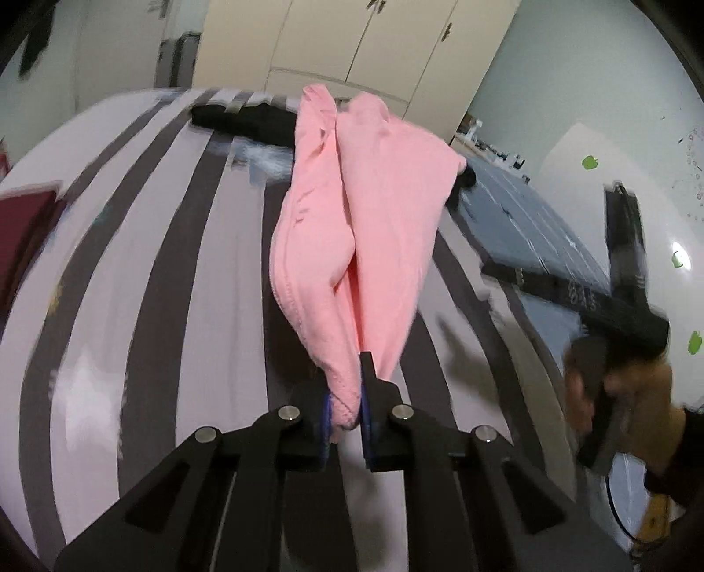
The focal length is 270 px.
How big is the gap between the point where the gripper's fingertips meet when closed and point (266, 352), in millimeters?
63

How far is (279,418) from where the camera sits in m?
0.076

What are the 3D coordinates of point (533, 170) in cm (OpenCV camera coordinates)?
(114.3, -71.6, 122.6)

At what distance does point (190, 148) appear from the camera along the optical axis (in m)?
0.305

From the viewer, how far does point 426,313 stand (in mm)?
235

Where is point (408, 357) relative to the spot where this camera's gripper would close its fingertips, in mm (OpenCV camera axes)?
(49, 18, 67)

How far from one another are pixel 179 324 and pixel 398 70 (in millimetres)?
1603

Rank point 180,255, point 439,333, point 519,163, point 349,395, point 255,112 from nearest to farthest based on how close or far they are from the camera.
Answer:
1. point 349,395
2. point 180,255
3. point 439,333
4. point 255,112
5. point 519,163

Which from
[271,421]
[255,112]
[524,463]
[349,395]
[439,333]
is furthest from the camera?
[255,112]

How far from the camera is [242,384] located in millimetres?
146

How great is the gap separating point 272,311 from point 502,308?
257 mm

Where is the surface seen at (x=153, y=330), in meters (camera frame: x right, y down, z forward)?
(-0.127, 0.028, 0.145)

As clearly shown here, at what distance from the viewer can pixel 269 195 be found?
279 millimetres

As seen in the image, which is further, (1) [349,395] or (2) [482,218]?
(2) [482,218]

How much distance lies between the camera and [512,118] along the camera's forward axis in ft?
4.408

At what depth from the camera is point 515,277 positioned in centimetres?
18.6

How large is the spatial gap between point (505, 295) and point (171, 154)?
0.489 m

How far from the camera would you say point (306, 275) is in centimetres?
12.3

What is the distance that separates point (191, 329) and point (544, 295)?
0.253 metres

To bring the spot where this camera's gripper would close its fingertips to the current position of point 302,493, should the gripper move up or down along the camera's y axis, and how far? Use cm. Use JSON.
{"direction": "down", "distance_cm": 7.8}

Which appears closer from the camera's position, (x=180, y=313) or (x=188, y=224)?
(x=180, y=313)

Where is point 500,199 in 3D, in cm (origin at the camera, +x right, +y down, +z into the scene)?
(42.1, -23.8, 61.5)

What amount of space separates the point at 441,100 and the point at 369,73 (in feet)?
1.602

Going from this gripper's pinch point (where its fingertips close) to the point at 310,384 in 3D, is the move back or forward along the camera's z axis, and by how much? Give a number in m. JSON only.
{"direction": "back", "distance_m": 0.031}

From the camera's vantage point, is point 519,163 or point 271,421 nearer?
point 271,421

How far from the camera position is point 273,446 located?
0.063 m

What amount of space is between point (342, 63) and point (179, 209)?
4.470ft
